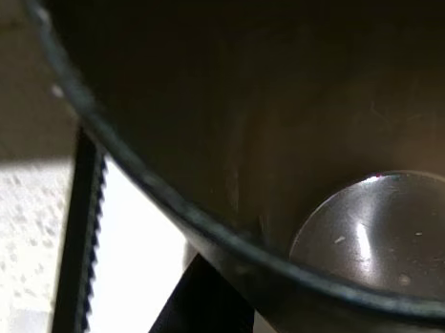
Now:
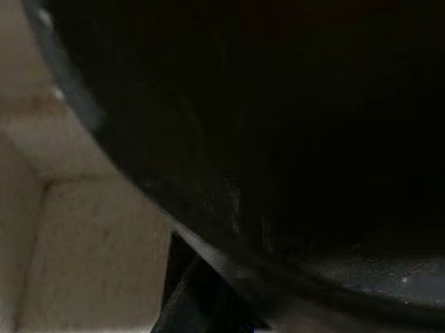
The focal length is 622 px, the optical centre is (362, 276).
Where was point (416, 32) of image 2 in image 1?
out of view
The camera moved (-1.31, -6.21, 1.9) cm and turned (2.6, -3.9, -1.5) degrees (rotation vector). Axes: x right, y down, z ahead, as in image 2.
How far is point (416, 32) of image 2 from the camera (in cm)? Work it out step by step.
Match in image 1: out of view, so can't triangulate
Depth ≈ 10.2 cm
